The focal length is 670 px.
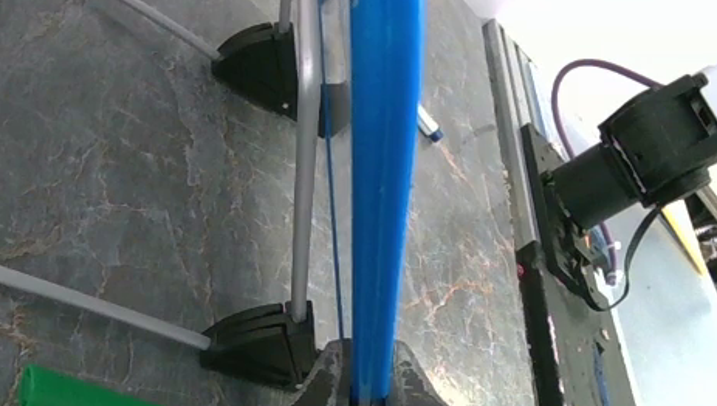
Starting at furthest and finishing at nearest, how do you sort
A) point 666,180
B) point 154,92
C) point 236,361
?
point 666,180, point 154,92, point 236,361

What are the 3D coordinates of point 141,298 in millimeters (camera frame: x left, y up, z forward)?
(73, -32, 225)

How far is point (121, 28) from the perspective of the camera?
11.53 inches

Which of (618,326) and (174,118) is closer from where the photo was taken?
(174,118)

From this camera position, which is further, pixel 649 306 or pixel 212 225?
pixel 649 306

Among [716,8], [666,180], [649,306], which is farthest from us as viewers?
[716,8]

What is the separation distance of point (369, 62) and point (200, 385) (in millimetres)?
177

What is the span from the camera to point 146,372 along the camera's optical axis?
0.689ft

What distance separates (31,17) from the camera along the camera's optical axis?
0.845 ft

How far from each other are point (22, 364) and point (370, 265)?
0.458 ft

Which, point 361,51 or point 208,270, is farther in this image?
point 208,270

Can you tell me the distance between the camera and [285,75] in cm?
31.9

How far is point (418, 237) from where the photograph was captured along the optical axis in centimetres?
39.3

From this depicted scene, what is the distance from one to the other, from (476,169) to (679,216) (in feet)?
2.321

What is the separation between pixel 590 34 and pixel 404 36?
847 mm

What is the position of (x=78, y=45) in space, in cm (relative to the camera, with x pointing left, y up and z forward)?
(10.8, 6.0, 26.8)

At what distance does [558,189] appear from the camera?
1.930 ft

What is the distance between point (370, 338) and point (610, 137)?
1.675 ft

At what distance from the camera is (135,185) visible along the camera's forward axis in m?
0.251

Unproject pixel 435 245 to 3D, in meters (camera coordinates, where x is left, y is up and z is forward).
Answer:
(-0.047, -0.026, 0.404)

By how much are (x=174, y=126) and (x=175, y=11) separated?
0.075m

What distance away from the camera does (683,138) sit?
20.30 inches

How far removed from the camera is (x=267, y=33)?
0.312 meters
